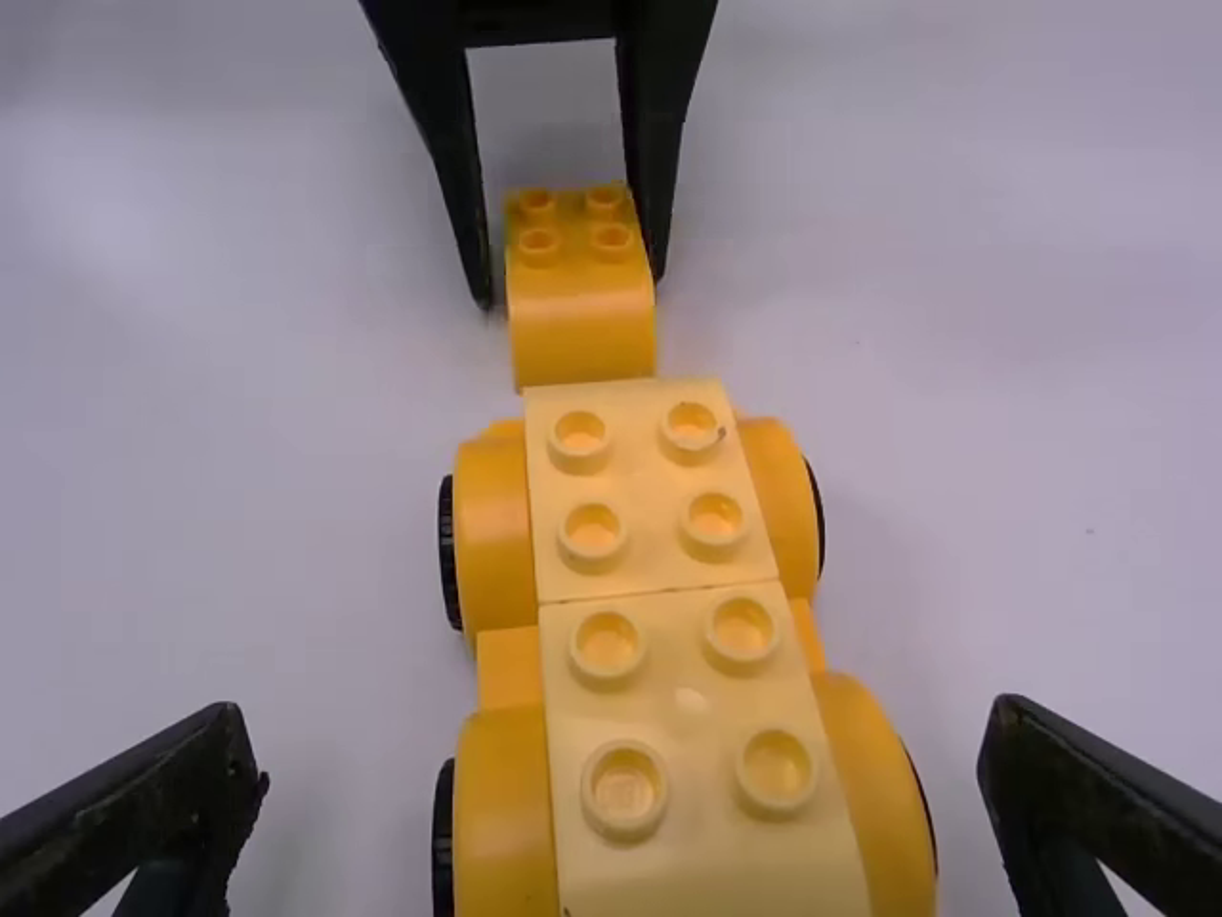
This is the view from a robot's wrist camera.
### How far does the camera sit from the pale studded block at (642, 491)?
Around 0.104 metres.

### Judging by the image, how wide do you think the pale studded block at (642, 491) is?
Around 0.031 metres.

